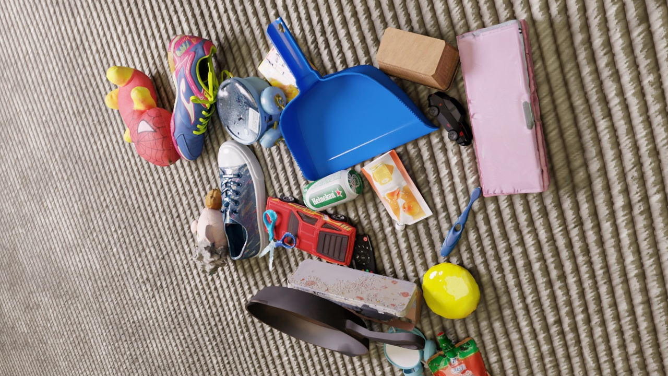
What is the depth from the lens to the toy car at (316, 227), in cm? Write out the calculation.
Edge pixels: (266, 209), (354, 243)
Real size across the line of sight ≈ 17.1 cm
Size in the image = √((354 - 266)² + (243 - 209)²) = 94 px
Focal length ≈ 480 px
Distance = focal length × real size / size in the image = 480 × 17.1 / 94 = 87.3 cm
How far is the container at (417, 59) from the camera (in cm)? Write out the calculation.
Edge pixels: (379, 46), (457, 70)
Real size across the line of sight ≈ 11.5 cm
Size in the image = √((457 - 379)² + (70 - 46)²) = 82 px
Distance = focal length × real size / size in the image = 480 × 11.5 / 82 = 67.3 cm
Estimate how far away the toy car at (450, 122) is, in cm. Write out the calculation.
Edge pixels: (431, 94), (470, 143)
Real size across the line of sight ≈ 9.1 cm
Size in the image = √((470 - 431)² + (143 - 94)²) = 63 px
Distance = focal length × real size / size in the image = 480 × 9.1 / 63 = 69.3 cm
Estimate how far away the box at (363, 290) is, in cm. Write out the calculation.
Edge pixels: (289, 276), (420, 310)
Real size across the line of sight ≈ 23.2 cm
Size in the image = √((420 - 289)² + (310 - 276)²) = 135 px
Distance = focal length × real size / size in the image = 480 × 23.2 / 135 = 82.5 cm
